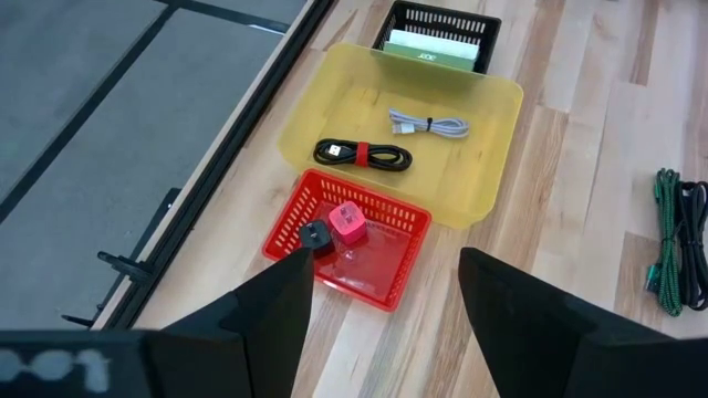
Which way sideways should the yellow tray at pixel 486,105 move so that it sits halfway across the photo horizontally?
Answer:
left
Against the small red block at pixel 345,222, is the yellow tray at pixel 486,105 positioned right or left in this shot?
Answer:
right
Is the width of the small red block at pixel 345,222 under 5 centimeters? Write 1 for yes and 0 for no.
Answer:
1
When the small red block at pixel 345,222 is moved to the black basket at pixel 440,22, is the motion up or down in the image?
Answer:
up
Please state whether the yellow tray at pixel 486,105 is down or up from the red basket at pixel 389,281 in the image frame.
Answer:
up
